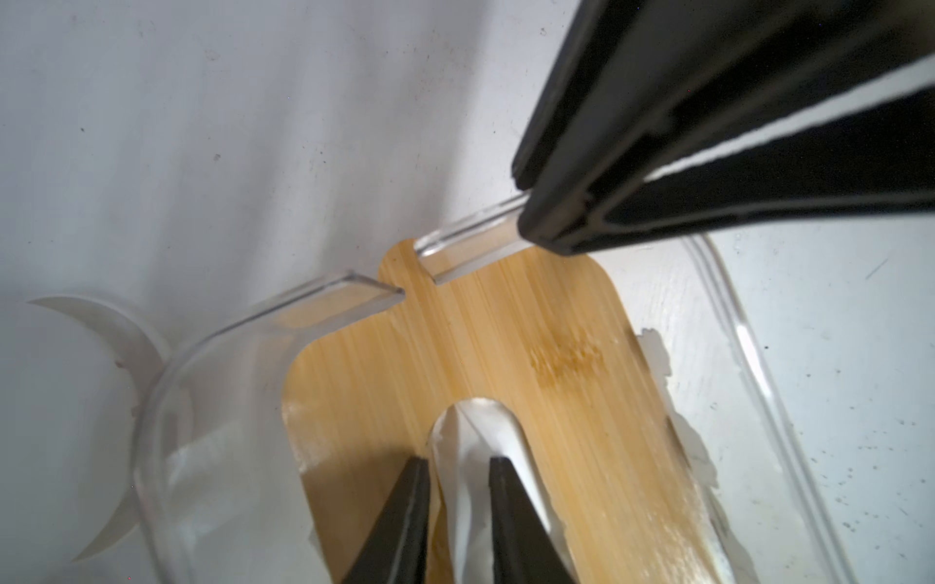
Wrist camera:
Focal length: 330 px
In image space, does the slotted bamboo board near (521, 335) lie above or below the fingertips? In the shot, the slotted bamboo board near (521, 335) is above the fingertips.
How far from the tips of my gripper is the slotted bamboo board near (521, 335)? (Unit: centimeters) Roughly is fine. The fingertips are 4 centimetres from the slotted bamboo board.
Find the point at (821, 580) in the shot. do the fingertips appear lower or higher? In the shot, the fingertips appear higher than the point at (821, 580).
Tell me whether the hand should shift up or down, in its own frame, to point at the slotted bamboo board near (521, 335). In the gripper's frame, pointing straight at the slotted bamboo board near (521, 335) requires the gripper to move up.
